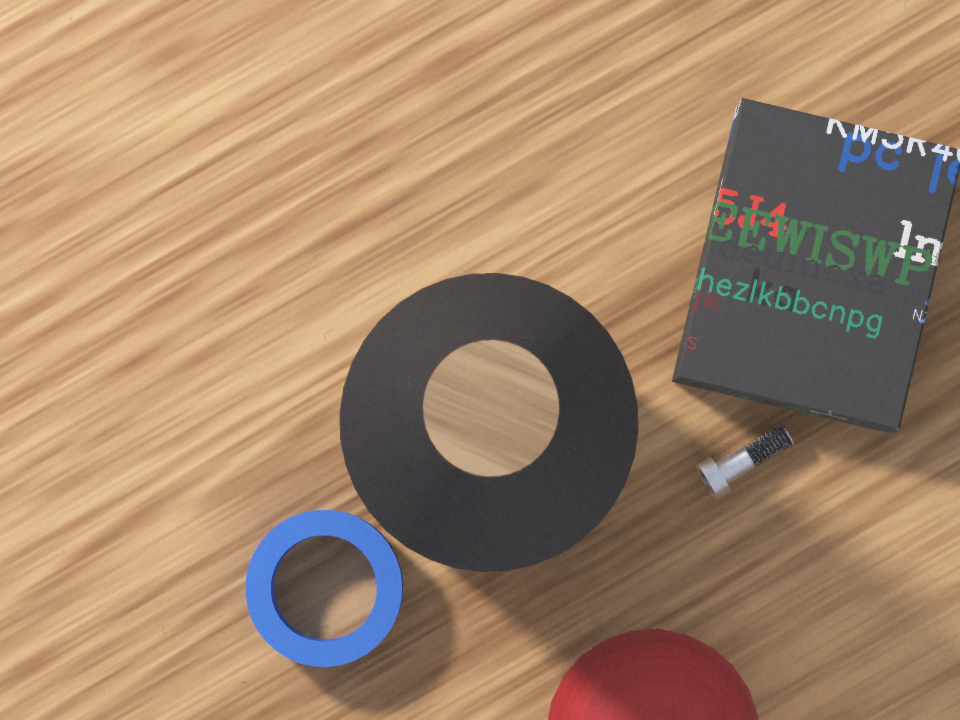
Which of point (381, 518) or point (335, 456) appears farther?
point (335, 456)

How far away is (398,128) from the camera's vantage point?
106.5 cm

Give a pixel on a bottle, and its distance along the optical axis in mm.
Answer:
(488, 422), 760 mm

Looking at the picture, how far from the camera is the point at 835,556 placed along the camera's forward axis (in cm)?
106.0

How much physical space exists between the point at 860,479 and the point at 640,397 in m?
0.072

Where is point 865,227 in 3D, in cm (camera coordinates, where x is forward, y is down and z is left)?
(103.7, -4.0, -11.6)

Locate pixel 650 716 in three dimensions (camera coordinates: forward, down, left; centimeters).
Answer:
(100.0, 10.3, -4.9)

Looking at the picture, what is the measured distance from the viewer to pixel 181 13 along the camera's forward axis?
1.067 m

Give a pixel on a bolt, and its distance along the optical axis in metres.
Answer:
[741,461], 1.051 metres

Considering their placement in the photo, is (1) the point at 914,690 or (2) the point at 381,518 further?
(1) the point at 914,690

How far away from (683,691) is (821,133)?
174 mm

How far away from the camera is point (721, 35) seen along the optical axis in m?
1.067

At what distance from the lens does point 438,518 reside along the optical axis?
85.0 centimetres

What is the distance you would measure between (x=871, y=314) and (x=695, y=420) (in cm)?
6.6

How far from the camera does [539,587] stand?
1059 millimetres

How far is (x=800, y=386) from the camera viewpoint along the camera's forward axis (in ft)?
3.396

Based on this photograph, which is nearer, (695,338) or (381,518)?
(381,518)

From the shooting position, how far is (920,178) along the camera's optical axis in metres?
1.038

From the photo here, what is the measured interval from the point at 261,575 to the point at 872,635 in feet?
0.617
